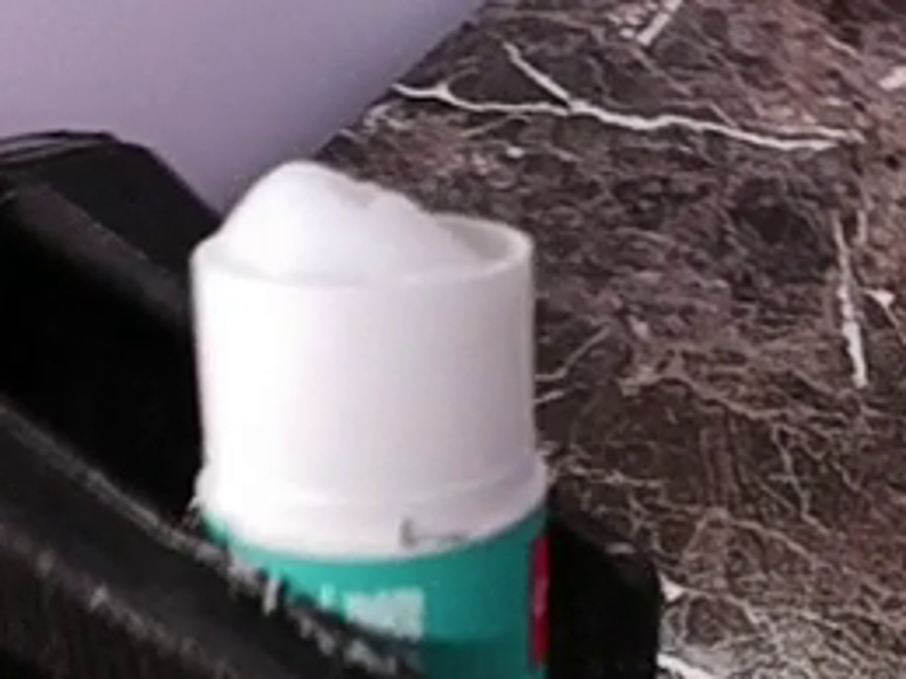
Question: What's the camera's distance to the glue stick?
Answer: 2.7 in

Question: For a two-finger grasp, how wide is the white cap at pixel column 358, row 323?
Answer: 0.8 in

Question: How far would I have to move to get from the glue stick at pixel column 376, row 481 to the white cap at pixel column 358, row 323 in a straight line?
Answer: 0.4 in

